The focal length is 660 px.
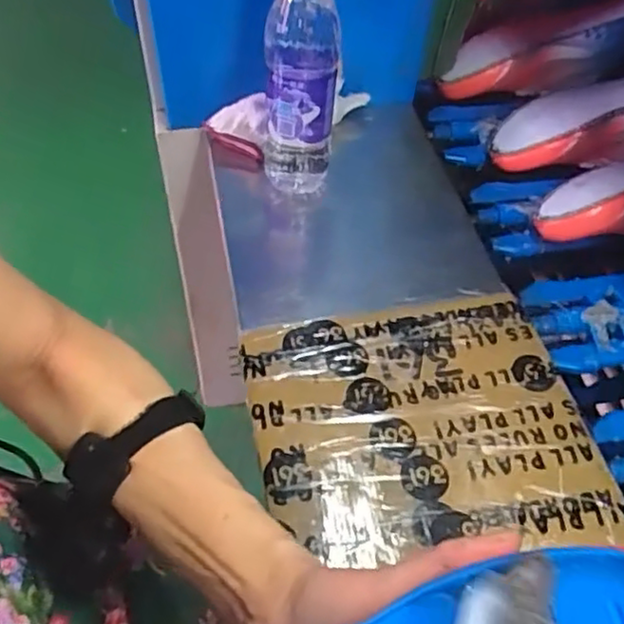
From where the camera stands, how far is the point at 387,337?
0.54 meters

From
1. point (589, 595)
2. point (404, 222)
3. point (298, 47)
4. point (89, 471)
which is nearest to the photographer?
point (589, 595)

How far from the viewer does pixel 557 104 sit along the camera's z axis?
2.366 feet

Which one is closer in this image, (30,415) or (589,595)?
(589,595)

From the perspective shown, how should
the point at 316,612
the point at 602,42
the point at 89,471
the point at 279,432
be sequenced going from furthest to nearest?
the point at 602,42 → the point at 279,432 → the point at 89,471 → the point at 316,612

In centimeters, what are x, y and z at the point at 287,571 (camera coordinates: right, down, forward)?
(-1.2, 12.4, 32.6)

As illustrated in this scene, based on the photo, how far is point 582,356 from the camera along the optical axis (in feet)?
1.92

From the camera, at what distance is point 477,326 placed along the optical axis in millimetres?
554

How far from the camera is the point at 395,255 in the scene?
68.3 centimetres

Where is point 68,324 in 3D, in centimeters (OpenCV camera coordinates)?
(-14.7, 0.7, 40.0)

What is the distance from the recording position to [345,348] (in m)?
0.53

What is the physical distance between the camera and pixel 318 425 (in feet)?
1.63

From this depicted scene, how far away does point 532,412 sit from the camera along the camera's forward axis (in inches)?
19.94

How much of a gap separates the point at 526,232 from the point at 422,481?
12.33 inches

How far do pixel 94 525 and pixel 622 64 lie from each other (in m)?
0.72

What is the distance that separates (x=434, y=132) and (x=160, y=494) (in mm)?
557

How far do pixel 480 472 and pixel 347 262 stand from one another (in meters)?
0.30

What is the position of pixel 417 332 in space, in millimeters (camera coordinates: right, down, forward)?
(87, 16, 548)

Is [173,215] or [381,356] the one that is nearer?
[381,356]

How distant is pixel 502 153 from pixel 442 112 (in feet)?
0.35

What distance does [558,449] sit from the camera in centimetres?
49.0

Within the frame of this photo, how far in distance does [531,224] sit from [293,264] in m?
0.25

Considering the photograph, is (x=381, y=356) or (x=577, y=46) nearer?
(x=381, y=356)
